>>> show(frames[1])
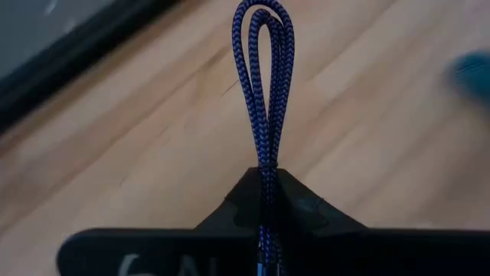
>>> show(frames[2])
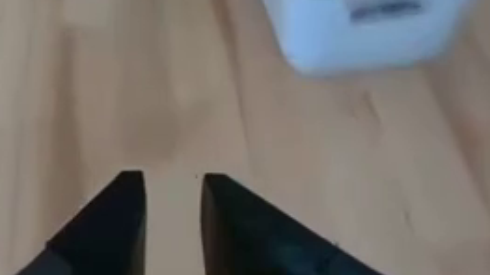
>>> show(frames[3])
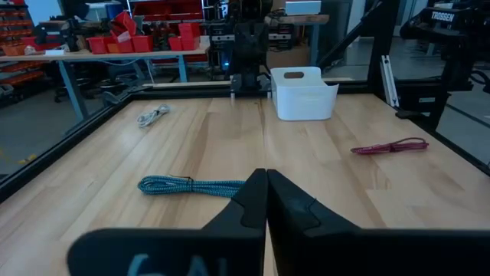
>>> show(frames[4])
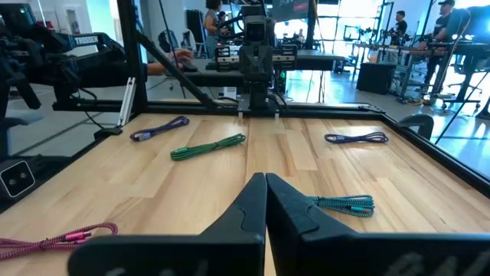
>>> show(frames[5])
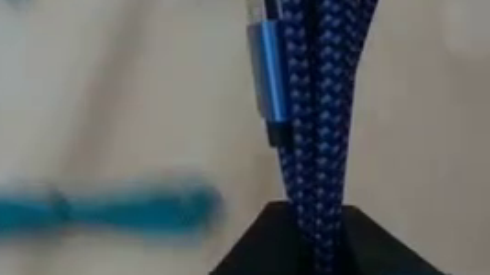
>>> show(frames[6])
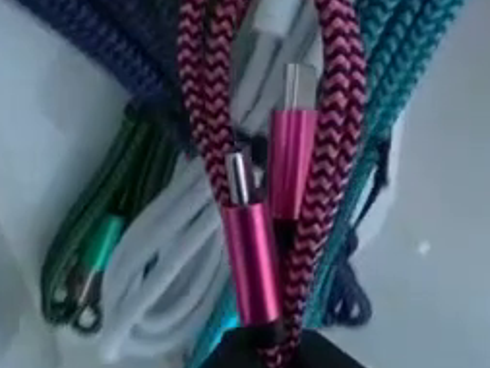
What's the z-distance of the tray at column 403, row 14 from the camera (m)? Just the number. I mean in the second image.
0.451
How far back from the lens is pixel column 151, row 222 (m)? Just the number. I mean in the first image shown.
0.165
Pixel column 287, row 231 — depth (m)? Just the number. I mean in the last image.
0.097
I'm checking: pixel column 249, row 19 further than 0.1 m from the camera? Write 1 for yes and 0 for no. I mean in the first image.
1
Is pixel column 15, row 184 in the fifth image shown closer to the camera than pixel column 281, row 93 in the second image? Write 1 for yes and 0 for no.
1
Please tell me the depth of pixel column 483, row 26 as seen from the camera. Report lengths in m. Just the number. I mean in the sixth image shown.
0.165
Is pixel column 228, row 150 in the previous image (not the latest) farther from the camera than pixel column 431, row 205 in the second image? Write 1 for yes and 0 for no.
0
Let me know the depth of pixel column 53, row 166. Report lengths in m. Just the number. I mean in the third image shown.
0.442
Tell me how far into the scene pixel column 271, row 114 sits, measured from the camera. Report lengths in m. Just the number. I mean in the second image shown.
0.443
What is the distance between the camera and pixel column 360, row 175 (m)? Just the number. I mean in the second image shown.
0.411
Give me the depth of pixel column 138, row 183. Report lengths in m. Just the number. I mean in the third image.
0.386
